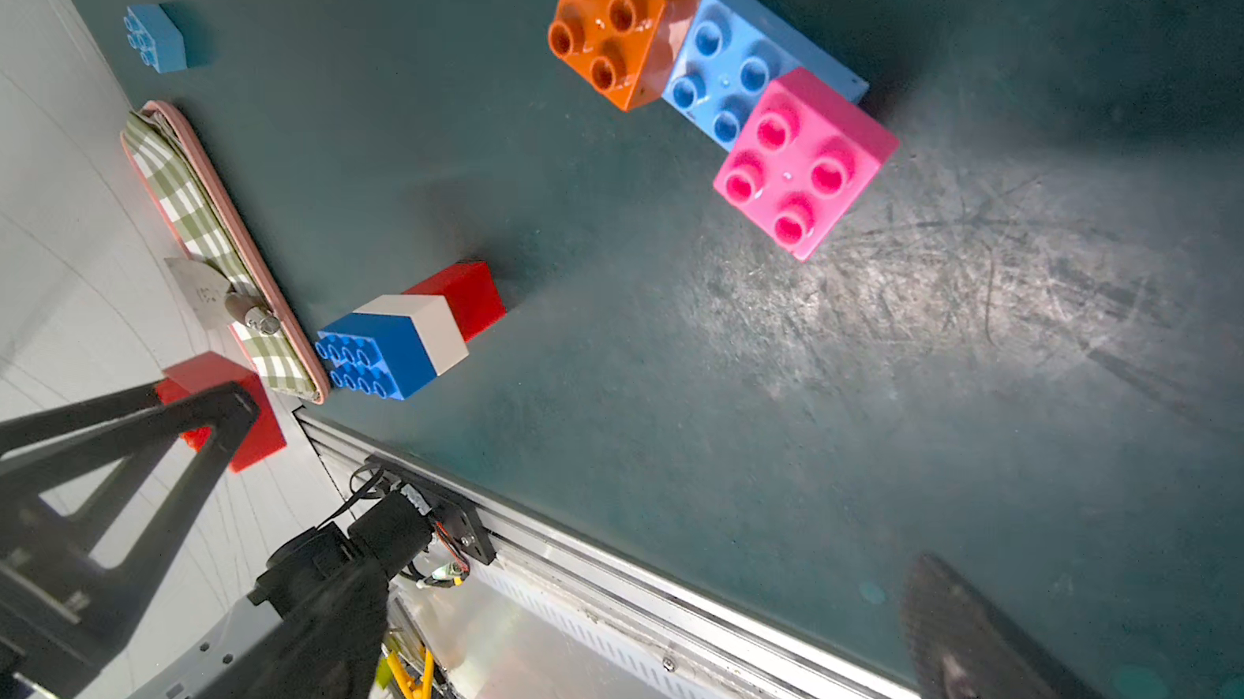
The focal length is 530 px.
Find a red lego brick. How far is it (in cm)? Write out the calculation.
Pixel: (469, 289)
Edges: (442, 271), (477, 335)
Apparent size = √((477 - 442)² + (335 - 271)²) = 73 px
Physical size ≈ 3.8 cm
Depth = focal length × physical size / apparent size = 530 × 3.8 / 73 = 27.6 cm
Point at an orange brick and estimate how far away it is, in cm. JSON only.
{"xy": [627, 6], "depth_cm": 13.9}
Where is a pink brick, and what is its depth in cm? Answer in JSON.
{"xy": [811, 151], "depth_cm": 12.7}
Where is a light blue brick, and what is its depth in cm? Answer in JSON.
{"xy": [153, 32], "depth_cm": 39.9}
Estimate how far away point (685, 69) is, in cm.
15.9
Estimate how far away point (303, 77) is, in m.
0.332
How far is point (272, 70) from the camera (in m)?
0.350
